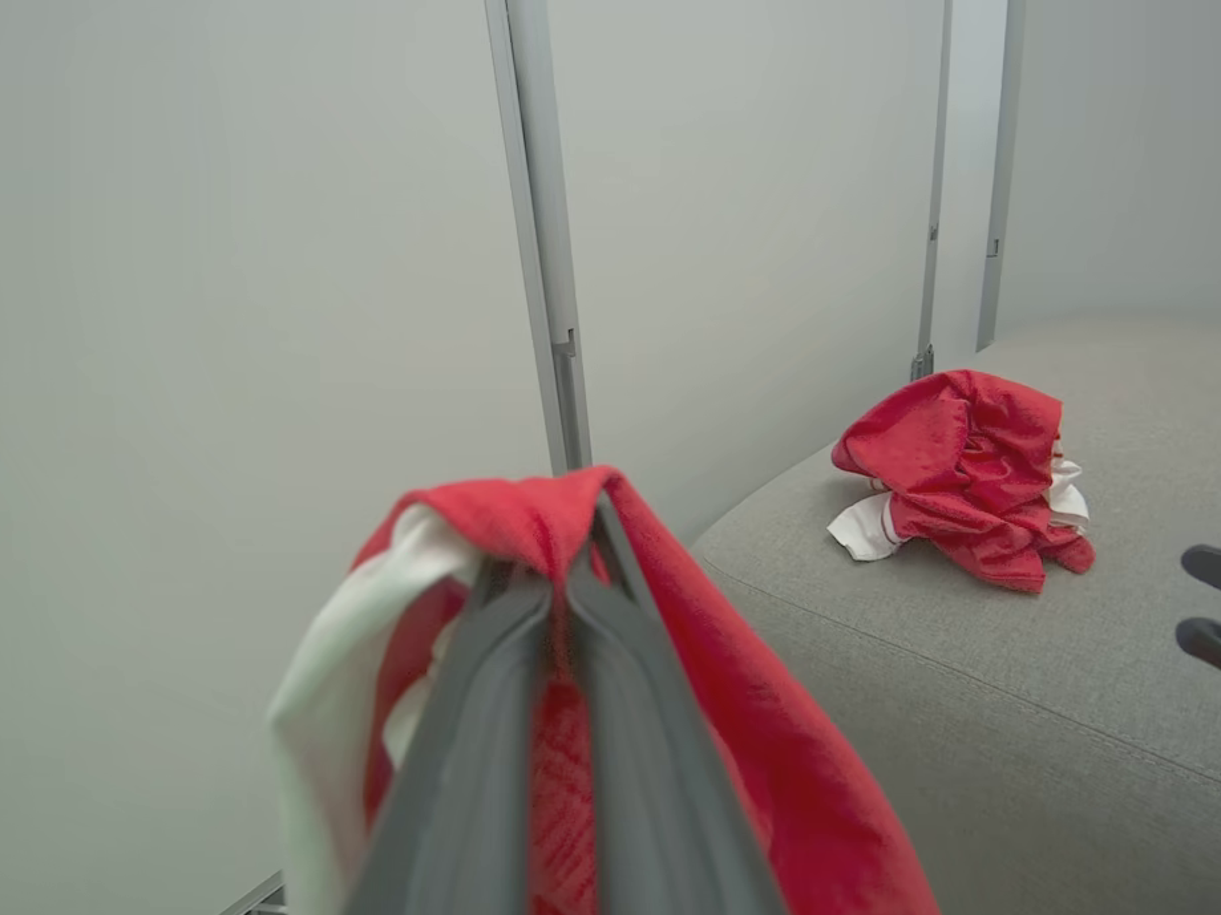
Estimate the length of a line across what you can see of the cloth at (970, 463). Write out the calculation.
Real size ≈ 13.7 cm
Endpoints: (952, 558), (988, 375)
Size in the image = √((988 − 952)² + (558 − 375)²) = 187 px
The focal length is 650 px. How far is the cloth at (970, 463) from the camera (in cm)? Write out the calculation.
Distance = focal length × real size / size in the image = 650 × 13.7 / 187 = 47.6 cm
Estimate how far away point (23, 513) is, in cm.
44.4
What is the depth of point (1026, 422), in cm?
45.3
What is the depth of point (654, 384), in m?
0.894
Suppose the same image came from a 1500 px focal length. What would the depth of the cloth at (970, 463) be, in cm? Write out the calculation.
Distance = focal length × real size / size in the image = 1500 × 13.7 / 187 = 109.9 cm
